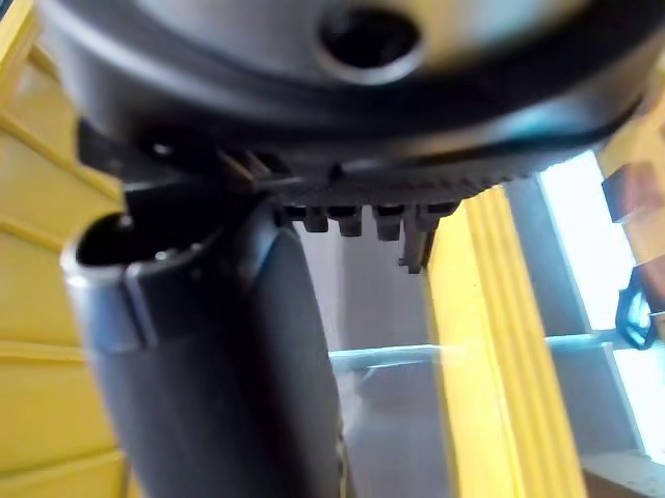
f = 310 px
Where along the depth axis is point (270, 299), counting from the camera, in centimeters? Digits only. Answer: 6.5
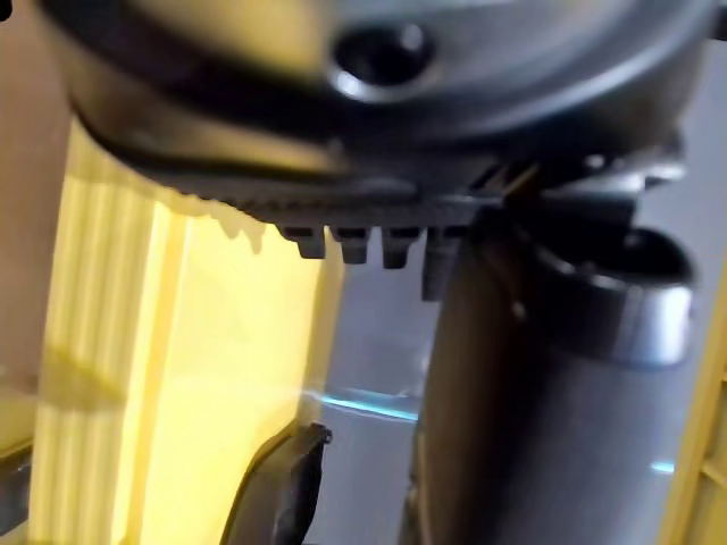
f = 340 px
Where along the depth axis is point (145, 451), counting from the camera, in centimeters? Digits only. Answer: 14.9
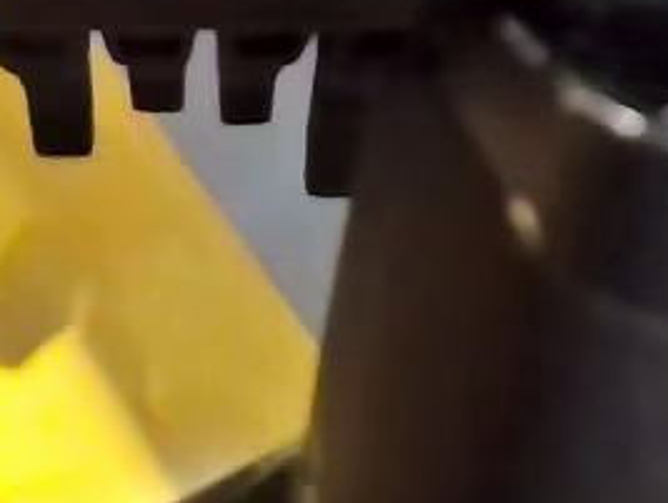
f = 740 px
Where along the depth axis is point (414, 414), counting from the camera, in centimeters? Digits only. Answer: 7.0
